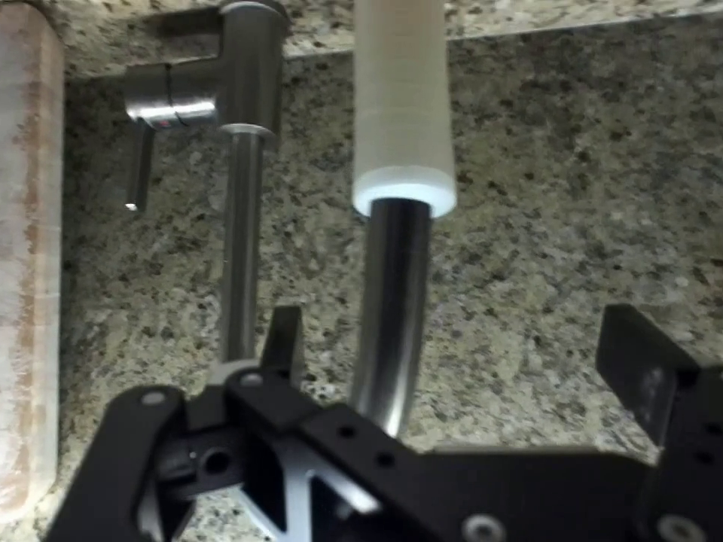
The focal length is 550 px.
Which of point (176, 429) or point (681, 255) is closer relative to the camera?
point (176, 429)

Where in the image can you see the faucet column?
(242, 240)

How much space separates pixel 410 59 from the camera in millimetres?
333

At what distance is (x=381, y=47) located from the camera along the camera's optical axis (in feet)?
1.12

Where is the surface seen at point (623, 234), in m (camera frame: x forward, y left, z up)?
(0.391, -0.183, 0.026)

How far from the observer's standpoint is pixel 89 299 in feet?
1.47

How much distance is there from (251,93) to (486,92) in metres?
0.18

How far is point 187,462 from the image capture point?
0.11 m

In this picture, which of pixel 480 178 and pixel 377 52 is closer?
pixel 377 52

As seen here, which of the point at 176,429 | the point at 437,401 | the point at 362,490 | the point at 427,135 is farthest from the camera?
the point at 437,401

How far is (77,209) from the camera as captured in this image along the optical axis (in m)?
0.47

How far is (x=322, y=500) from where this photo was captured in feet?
0.32

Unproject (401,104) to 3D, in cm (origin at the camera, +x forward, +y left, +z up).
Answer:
(32.6, -2.4, 9.8)

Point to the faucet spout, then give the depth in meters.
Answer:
[393, 315], 0.204 meters

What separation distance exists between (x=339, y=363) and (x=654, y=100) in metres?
0.30

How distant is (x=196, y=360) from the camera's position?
41.8 centimetres

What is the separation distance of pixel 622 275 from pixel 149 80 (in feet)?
1.19

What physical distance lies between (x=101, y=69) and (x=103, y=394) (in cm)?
28.5

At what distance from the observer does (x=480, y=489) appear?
80mm
